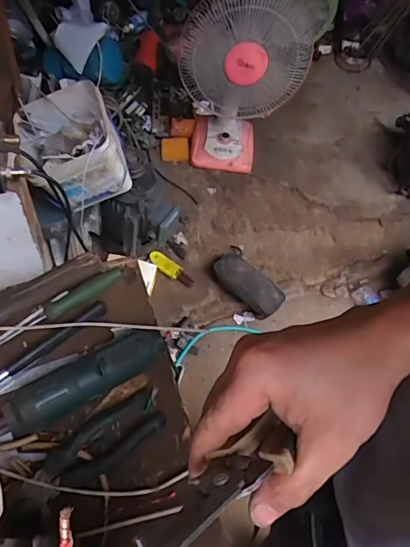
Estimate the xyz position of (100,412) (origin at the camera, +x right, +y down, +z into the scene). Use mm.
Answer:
(-119, 157, 510)

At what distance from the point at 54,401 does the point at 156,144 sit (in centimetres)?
144.0

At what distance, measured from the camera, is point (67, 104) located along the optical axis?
1.114 meters

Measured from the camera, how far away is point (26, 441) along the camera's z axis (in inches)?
18.94

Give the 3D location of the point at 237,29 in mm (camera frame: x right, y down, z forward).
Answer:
(93, -730, 1369)

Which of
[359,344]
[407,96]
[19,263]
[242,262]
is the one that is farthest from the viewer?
[407,96]

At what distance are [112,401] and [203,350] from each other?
36.30 inches

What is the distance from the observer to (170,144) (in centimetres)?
177.1

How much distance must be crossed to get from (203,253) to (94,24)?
3.038 ft

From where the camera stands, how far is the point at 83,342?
0.545 meters

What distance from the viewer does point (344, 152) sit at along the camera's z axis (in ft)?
5.957

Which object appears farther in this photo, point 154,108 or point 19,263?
point 154,108

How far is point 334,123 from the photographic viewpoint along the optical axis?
1917 mm

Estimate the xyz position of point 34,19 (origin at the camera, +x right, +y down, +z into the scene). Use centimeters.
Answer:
(-69.0, -102.1, 178.3)

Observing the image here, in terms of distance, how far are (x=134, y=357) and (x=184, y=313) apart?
3.104ft

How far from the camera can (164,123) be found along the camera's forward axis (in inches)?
71.33

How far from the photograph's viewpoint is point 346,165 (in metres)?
1.777

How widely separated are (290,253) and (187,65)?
719 millimetres

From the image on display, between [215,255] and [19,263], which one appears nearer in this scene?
[19,263]

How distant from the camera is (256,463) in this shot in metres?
0.244

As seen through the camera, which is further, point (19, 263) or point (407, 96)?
point (407, 96)

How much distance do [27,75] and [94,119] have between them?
56.1 centimetres

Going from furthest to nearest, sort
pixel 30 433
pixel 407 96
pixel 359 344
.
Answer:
pixel 407 96, pixel 30 433, pixel 359 344
